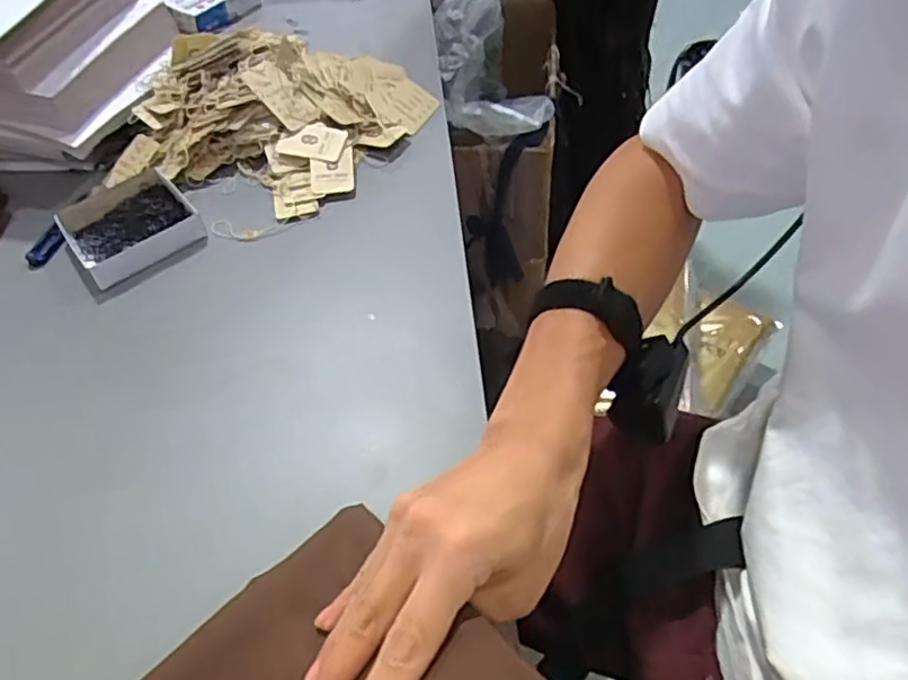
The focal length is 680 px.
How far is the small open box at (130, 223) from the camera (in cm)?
62.0
